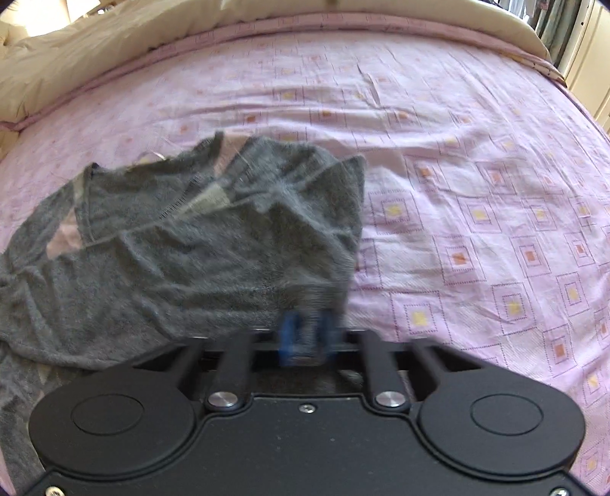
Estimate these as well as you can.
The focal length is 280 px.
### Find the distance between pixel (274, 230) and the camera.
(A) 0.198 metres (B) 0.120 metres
(A) 0.198 metres

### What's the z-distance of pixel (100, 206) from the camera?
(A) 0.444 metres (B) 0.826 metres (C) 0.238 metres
(C) 0.238 metres

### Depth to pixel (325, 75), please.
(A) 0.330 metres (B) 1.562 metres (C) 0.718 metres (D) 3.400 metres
(A) 0.330 metres

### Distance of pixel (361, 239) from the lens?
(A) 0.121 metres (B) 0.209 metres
(B) 0.209 metres

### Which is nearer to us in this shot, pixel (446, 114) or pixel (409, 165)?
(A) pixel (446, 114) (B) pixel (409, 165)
(B) pixel (409, 165)

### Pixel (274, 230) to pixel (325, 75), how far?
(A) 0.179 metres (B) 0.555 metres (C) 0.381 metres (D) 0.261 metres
(D) 0.261 metres

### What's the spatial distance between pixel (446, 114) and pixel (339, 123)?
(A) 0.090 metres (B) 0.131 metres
(B) 0.131 metres

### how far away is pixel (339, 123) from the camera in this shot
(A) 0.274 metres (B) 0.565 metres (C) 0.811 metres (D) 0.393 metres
(A) 0.274 metres

